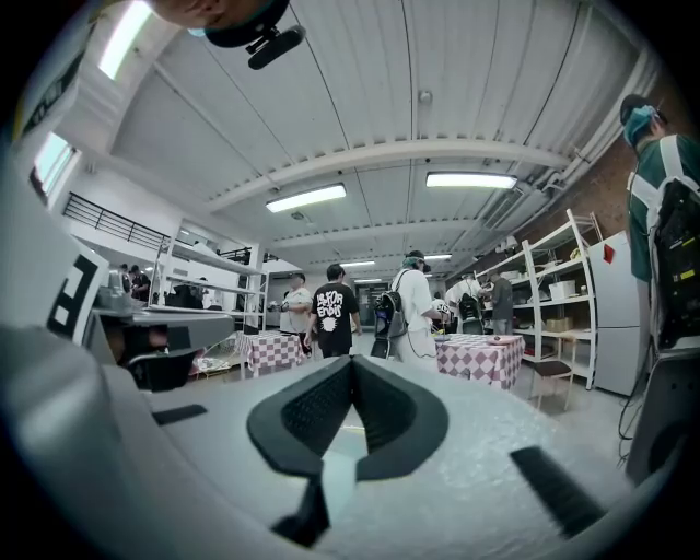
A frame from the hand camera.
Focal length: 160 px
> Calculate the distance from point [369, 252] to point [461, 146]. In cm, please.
371.4 centimeters
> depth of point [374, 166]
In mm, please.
Approximately 1955 millimeters.
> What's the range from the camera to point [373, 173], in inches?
Close to 81.7 inches.
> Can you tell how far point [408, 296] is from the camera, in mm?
It's roughly 1212 millimeters from the lens.
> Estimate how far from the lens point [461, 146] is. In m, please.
Its depth is about 1.328 meters.
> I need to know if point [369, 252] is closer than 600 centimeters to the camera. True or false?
true
